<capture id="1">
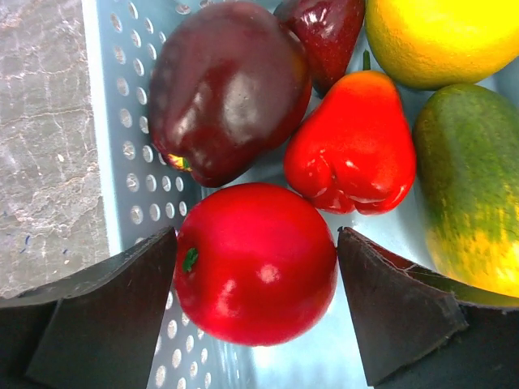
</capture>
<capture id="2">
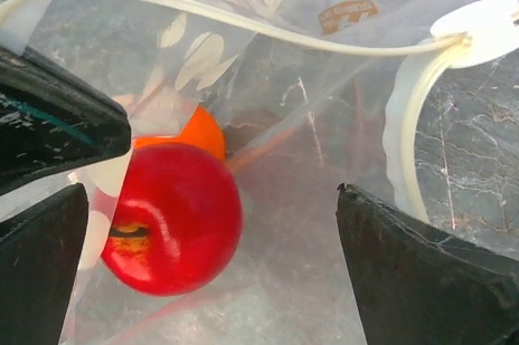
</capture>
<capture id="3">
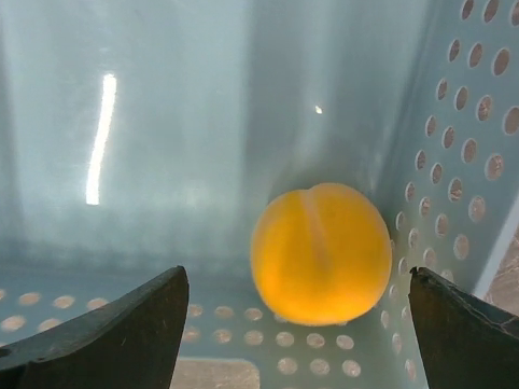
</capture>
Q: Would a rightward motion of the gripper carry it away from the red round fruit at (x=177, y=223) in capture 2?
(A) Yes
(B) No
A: (A)
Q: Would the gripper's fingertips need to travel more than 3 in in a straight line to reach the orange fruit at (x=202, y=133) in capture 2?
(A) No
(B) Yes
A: (B)
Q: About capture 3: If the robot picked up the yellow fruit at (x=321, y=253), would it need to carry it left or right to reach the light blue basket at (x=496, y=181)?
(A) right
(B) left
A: (A)
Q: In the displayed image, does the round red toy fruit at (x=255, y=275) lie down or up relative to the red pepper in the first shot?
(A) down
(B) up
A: (A)
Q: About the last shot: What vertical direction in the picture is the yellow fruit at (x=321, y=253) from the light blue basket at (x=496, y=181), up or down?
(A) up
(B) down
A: (B)
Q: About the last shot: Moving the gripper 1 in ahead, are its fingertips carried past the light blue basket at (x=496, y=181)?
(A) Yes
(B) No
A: (A)
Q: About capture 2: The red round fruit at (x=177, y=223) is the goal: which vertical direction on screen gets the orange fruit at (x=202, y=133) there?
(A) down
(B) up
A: (A)
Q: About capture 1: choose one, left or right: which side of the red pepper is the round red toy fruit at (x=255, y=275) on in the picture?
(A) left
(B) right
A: (A)
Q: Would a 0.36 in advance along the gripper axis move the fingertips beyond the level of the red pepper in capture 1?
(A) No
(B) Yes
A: (A)
